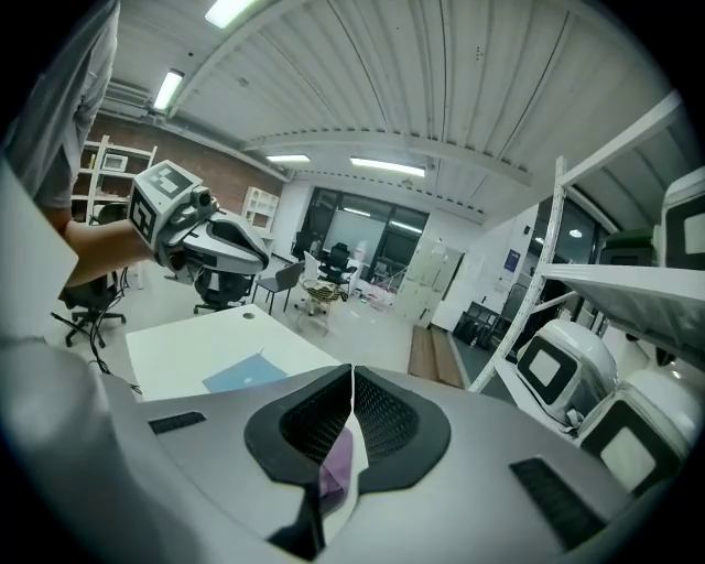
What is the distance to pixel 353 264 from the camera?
12.778 ft

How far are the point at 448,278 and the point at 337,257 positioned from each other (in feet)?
8.642

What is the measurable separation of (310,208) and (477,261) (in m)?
4.714

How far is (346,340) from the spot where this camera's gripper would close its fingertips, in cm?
223.8

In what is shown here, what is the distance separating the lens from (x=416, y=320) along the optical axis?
11.149ft

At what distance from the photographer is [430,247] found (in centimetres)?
315.7

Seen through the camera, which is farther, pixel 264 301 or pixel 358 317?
pixel 358 317

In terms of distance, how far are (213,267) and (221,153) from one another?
5121 mm

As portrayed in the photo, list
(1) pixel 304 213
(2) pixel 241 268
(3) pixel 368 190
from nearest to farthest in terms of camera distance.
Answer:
(2) pixel 241 268, (3) pixel 368 190, (1) pixel 304 213

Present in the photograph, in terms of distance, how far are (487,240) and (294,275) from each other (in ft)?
12.653

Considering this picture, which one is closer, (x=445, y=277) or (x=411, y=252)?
(x=445, y=277)

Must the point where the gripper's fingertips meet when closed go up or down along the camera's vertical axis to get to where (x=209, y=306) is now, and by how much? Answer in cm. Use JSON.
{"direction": "down", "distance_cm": 18.1}

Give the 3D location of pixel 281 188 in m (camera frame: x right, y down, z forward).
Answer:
(-2.321, -3.122, 4.734)

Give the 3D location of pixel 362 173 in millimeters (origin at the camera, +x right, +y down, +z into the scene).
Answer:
(239, -2662, 3541)

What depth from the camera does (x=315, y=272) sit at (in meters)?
2.232

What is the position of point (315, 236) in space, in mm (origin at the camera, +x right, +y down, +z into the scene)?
(-1090, -1420, 4691)

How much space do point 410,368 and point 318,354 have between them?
1.678 metres

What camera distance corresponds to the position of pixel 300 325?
2.165 m

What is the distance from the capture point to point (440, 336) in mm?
2899

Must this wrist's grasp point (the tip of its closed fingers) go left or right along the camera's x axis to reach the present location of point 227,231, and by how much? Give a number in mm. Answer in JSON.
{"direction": "left", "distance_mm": 170}

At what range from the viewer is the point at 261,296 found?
241.9 cm

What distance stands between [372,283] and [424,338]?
1.893 metres

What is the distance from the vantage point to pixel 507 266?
2.865m

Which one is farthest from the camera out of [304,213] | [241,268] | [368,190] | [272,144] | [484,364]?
[304,213]

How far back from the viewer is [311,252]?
15.345 feet

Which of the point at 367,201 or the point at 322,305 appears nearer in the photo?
the point at 322,305

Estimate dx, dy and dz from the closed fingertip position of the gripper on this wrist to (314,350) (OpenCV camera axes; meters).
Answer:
(-0.155, 0.225, 0.559)
